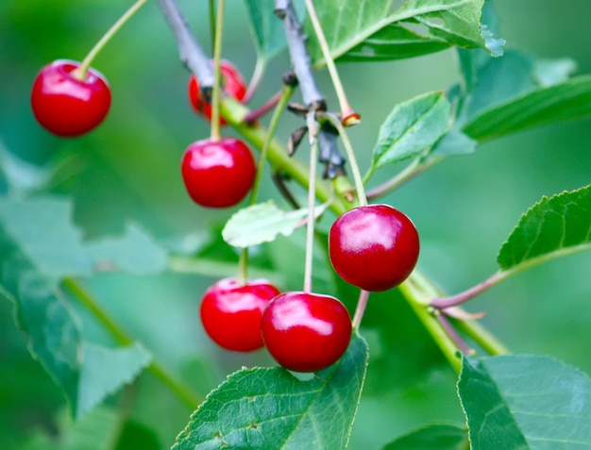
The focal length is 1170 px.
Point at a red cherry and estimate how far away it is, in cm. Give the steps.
Pixel: (374, 247)
Endpoints: (329, 241), (417, 252)
Size in pixels = √((417 − 329)² + (252 − 241)²) = 89 px
Actual size ≈ 1.9 cm
Depth = focal length × actual size ÷ size in pixels = 1170 × 1.9 ÷ 89 = 25.0 cm
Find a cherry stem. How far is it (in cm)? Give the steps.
Pixel: (261, 168)
Endpoints: (238, 279), (285, 85)
Size in pixels = √((285 − 238)² + (279 − 85)²) = 200 px
Actual size ≈ 5.0 cm
Depth = focal length × actual size ÷ size in pixels = 1170 × 5.0 ÷ 200 = 29.2 cm
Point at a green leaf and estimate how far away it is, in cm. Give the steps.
Pixel: (263, 224)
Endpoints: (222, 233), (325, 208)
Size in pixels = √((325 − 222)² + (233 − 208)²) = 106 px
Actual size ≈ 2.5 cm
Depth = focal length × actual size ÷ size in pixels = 1170 × 2.5 ÷ 106 = 27.6 cm
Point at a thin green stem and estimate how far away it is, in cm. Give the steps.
Pixel: (310, 215)
Endpoints: (306, 291), (313, 136)
Size in pixels = √((313 − 306)² + (291 − 136)²) = 155 px
Actual size ≈ 3.5 cm
Depth = focal length × actual size ÷ size in pixels = 1170 × 3.5 ÷ 155 = 26.4 cm
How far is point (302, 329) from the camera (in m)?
0.253
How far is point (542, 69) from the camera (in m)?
0.389
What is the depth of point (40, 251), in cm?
37.2
